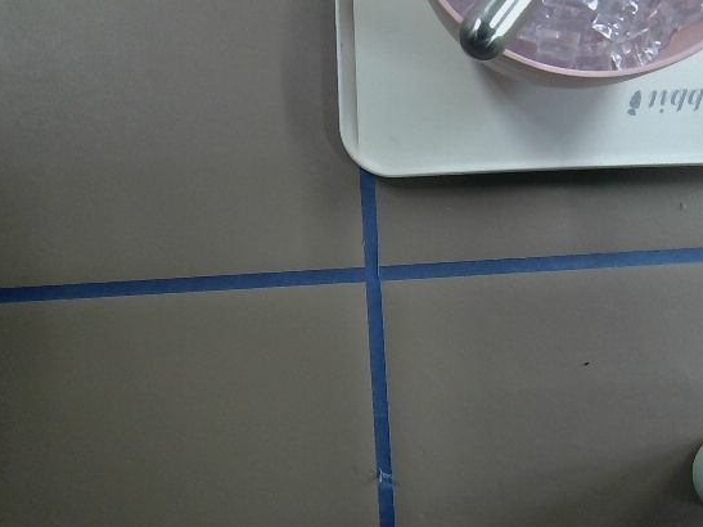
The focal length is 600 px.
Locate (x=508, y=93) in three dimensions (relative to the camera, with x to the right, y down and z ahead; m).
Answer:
(0.104, -0.113, 0.395)

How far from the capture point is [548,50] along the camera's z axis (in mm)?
339

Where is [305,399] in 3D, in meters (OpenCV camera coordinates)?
(-0.031, 0.090, 0.394)

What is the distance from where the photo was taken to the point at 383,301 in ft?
1.297

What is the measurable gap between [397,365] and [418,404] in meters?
0.029

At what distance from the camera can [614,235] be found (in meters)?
0.390

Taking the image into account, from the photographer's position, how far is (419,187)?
39.8cm

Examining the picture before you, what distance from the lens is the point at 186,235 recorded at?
1.325ft

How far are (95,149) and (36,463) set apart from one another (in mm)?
214

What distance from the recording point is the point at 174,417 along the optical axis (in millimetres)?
398

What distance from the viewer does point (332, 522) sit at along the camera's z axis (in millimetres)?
389

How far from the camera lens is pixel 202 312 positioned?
0.401 m

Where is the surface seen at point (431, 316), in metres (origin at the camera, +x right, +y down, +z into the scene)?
(0.053, 0.035, 0.393)

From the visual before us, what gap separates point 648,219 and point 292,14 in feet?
0.899

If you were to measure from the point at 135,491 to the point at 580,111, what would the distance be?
1.270ft

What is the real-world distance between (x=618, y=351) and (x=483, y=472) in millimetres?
119

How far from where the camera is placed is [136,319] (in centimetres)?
40.2

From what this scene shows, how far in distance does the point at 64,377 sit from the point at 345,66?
27.9 centimetres
